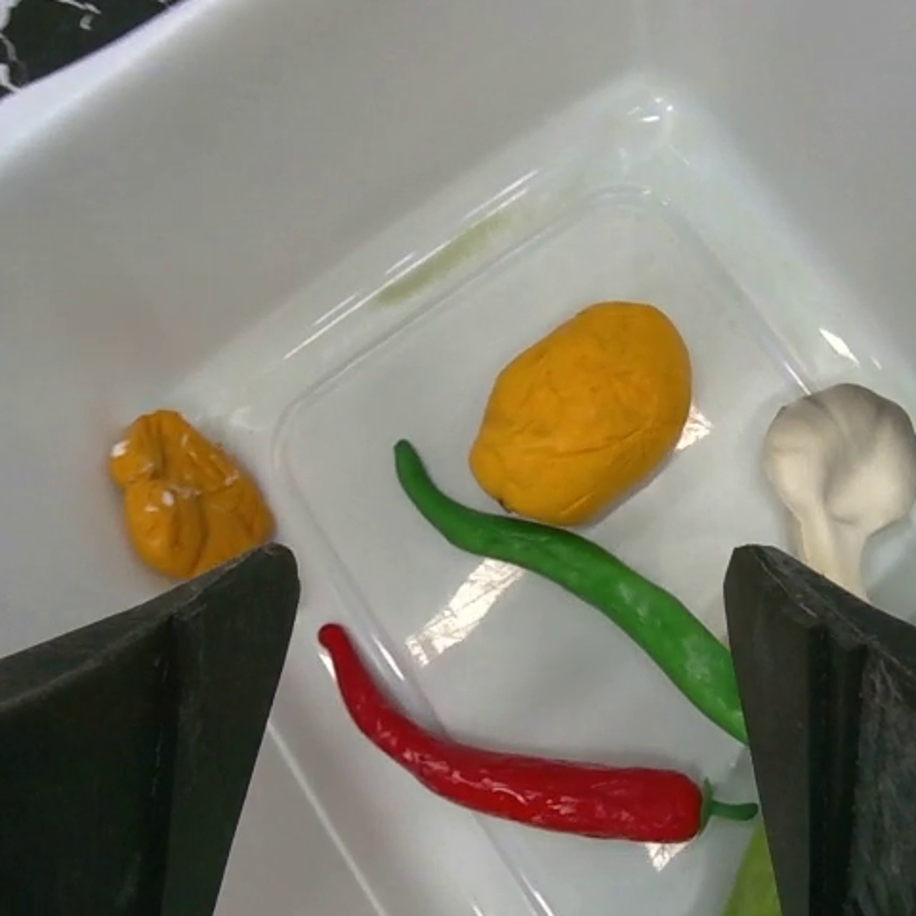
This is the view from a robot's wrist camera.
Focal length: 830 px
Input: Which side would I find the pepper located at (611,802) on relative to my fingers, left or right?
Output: right
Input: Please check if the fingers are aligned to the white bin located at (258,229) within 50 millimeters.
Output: no
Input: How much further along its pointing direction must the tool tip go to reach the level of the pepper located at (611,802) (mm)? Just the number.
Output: 12
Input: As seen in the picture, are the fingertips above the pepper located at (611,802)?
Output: yes
